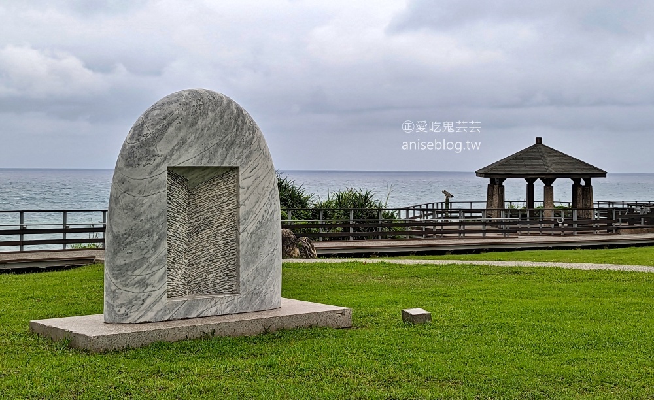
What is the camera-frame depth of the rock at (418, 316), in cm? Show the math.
Edge pixels: (402, 317), (431, 314)
Actual span across the line of sight ≈ 32.7 cm
Span in pixels = √((431 - 402)² + (317 - 314)²) = 29 px
Focal length ≈ 700 px
Distance from the camera = focal length × actual span / span in pixels = 700 × 32.7 / 29 = 789.3 cm
